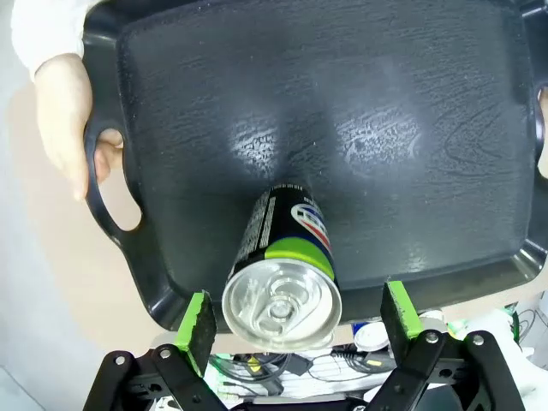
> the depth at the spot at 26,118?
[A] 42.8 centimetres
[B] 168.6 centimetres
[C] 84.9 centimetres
A
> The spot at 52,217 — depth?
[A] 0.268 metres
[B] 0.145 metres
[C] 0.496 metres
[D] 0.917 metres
C
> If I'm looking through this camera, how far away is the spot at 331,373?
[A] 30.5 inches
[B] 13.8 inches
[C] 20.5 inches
A
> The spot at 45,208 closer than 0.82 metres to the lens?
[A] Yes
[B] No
A
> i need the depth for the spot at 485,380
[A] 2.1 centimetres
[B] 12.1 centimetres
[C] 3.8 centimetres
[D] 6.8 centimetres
D
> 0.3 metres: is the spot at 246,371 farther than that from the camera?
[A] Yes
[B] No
A
